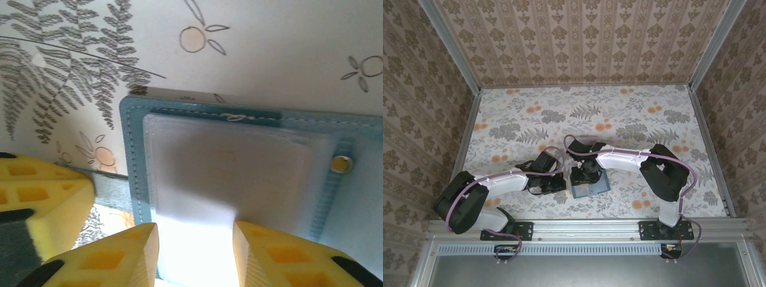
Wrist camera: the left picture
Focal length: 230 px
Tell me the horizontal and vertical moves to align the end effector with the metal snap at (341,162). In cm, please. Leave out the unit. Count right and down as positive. (4.7, -3.4)
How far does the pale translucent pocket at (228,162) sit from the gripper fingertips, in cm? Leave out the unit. 3.2
